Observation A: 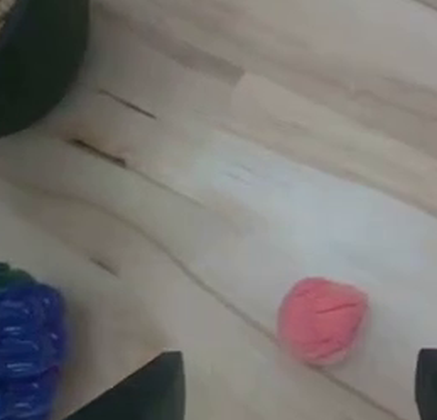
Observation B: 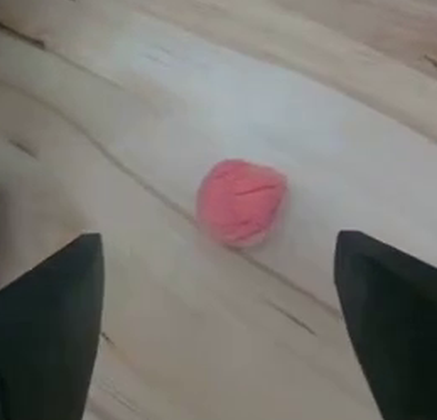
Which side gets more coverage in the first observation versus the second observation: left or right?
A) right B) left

B) left

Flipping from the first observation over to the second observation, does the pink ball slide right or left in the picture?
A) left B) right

A) left

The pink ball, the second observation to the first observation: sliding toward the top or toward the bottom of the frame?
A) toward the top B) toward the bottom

B) toward the bottom

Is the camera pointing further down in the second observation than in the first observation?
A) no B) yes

B) yes

